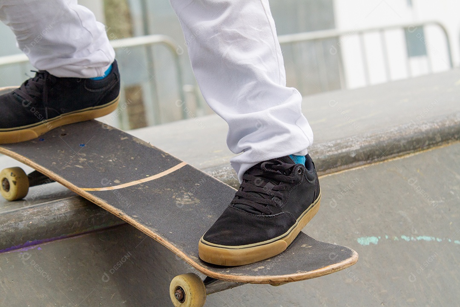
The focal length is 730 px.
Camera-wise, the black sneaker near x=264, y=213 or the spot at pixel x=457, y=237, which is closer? Should be the black sneaker near x=264, y=213.
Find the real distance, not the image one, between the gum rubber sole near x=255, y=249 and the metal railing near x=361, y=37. Close to 12.5 ft.
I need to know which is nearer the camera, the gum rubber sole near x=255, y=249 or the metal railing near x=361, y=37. The gum rubber sole is closest.
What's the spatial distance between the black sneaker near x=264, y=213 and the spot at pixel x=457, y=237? My estimate is 2.0 ft.
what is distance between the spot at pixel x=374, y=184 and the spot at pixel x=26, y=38 2.7 ft or so.
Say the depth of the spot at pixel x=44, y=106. I'd say 5.1 ft.
